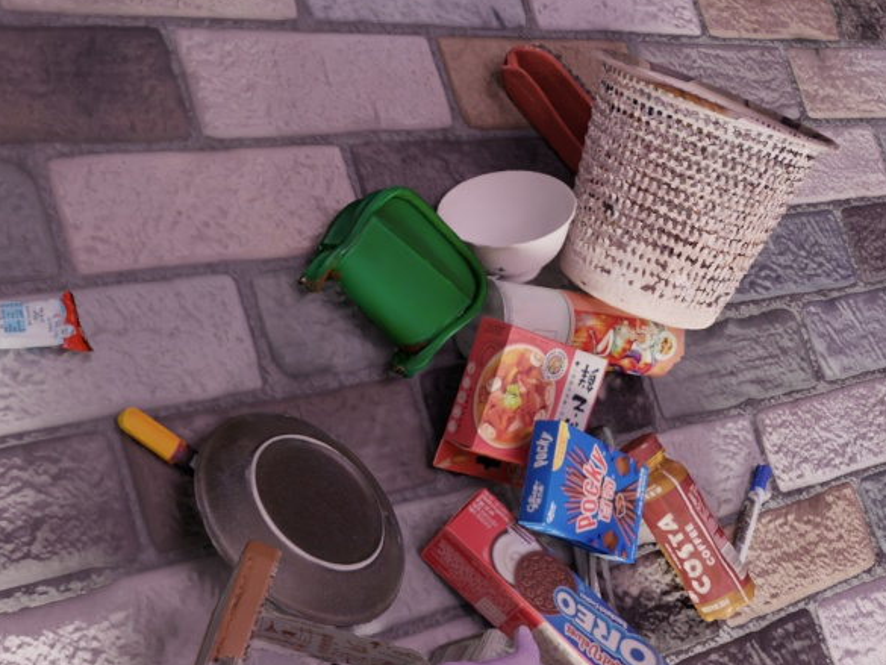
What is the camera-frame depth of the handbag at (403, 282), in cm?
110.9
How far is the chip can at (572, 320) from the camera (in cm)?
121.4
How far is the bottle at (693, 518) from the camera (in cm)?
124.6
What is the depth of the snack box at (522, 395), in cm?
112.3
